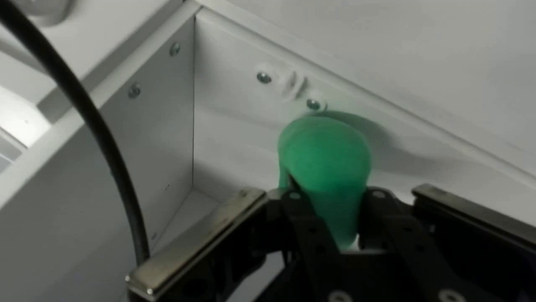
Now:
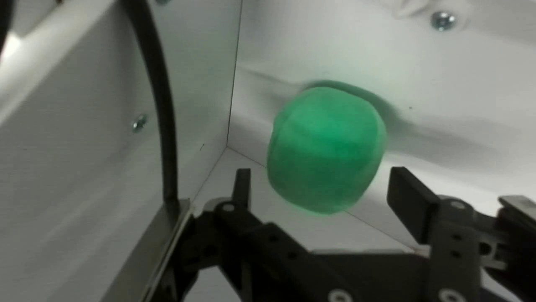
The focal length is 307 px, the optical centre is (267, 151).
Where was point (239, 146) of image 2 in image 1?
[202, 188]
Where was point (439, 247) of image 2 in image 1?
on the gripper
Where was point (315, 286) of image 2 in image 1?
on the gripper
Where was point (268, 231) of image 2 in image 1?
on the gripper
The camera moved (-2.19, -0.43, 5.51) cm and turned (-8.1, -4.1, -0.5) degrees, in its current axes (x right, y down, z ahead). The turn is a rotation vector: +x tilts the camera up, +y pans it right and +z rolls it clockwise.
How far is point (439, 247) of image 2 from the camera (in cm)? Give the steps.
In image 1: it moves with the camera, so can't triangulate
Depth by eye ≈ 8.7 cm
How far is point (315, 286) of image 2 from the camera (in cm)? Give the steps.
In image 1: it moves with the camera, so can't triangulate
Depth by eye ≈ 7.2 cm
